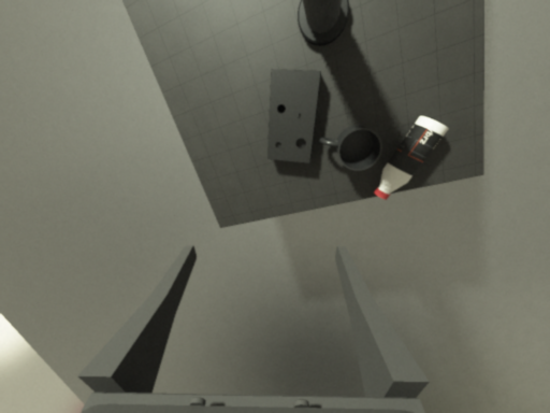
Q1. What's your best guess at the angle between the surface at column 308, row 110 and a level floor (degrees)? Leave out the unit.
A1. 0

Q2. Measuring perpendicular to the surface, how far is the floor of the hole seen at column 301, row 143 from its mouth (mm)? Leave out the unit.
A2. 15

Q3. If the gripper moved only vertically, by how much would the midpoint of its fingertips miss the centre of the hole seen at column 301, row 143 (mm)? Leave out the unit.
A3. 25

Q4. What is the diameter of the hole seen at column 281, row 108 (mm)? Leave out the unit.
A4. 17

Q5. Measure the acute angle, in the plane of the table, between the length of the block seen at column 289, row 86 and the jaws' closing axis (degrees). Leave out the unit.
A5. 86

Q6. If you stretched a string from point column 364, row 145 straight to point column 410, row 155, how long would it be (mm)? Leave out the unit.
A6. 92

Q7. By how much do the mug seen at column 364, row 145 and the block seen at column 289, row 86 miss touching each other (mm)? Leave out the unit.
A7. 14

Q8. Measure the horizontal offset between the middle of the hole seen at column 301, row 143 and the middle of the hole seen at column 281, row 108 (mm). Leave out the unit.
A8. 78

